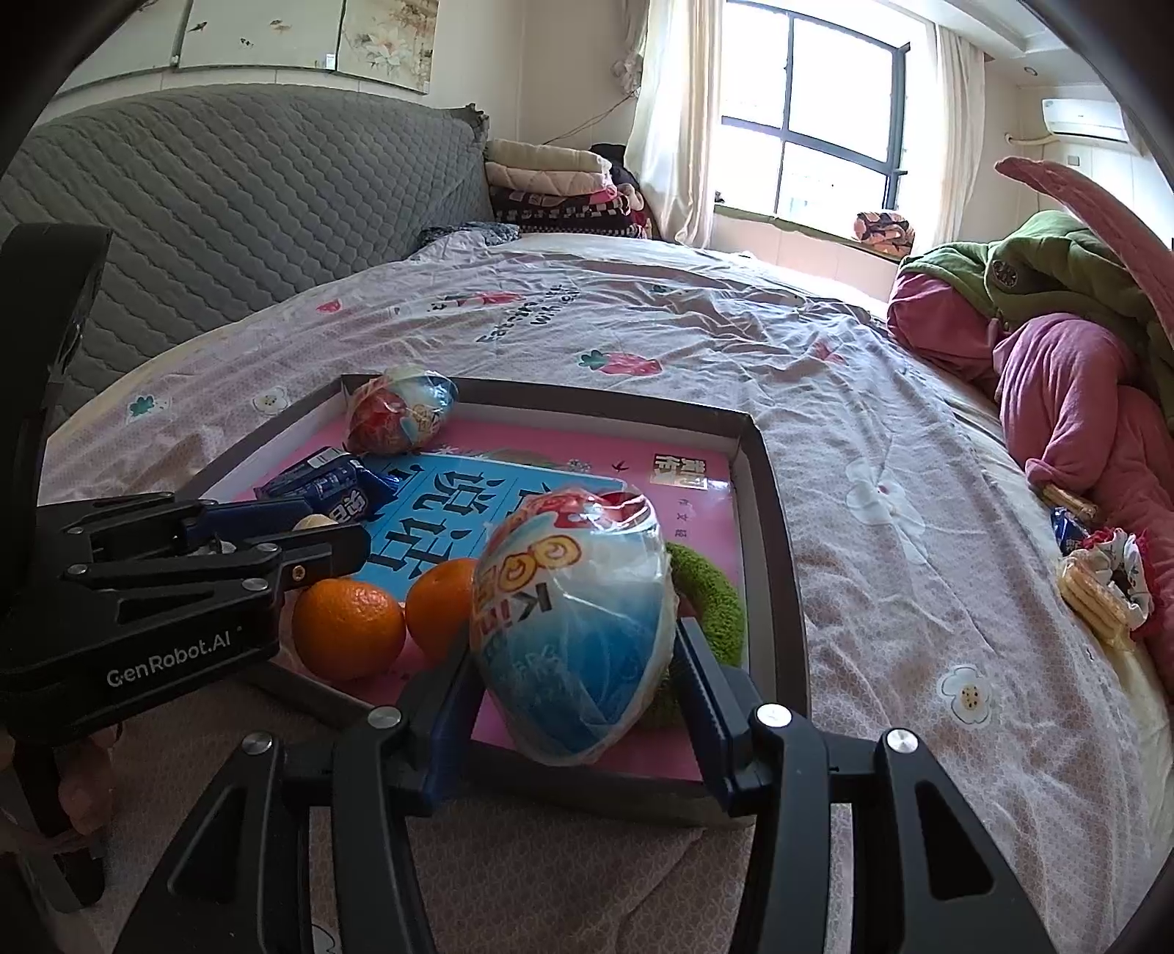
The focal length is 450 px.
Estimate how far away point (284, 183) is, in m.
0.601
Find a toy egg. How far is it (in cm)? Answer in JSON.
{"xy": [572, 621], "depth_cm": 8.2}
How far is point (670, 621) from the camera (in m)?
0.092
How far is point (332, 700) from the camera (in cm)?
10.4
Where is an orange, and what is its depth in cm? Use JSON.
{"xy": [348, 627], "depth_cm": 12.3}
